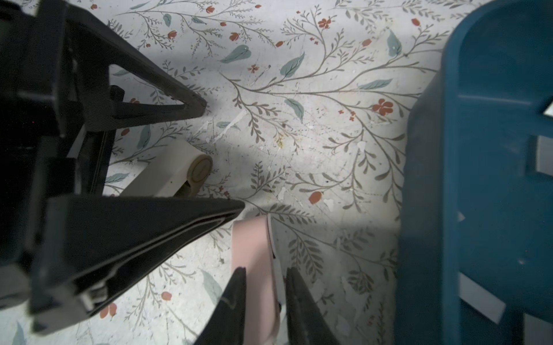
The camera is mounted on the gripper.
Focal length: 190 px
What left-right and up-down translation of the end effector aligns it with the deep teal plastic tub @ x=477, y=118, leaving depth alone in centimetres?
16.1 to the right and 5.3 up

How much distance separates the camera from the deep teal plastic tub @ x=477, y=118 in centimetres? Just the number.
14.6

